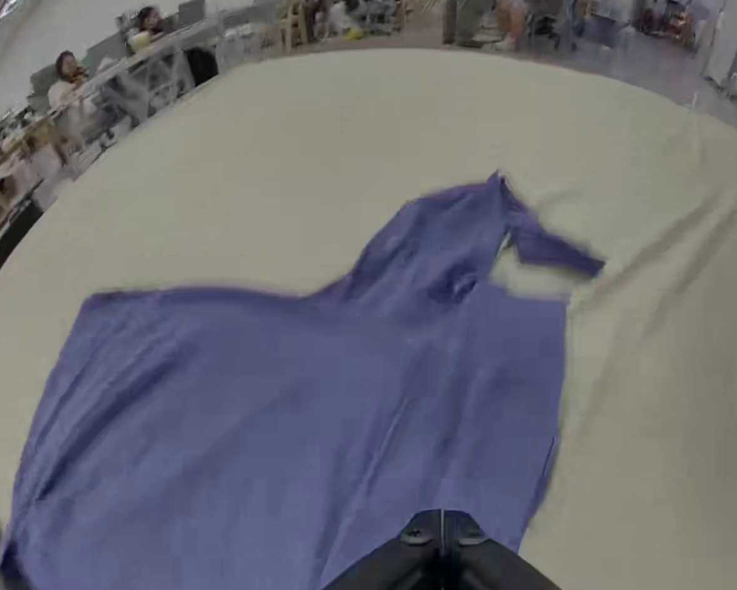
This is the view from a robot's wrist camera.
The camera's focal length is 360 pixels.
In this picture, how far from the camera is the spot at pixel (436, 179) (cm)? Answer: approx. 44.5cm
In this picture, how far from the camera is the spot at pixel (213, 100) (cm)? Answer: approx. 97.0cm
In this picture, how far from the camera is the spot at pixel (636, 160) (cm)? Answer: approx. 45.4cm
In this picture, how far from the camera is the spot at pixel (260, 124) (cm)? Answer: approx. 69.8cm
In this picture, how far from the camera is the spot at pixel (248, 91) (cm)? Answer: approx. 93.5cm
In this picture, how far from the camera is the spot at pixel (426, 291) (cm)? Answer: approx. 30.6cm
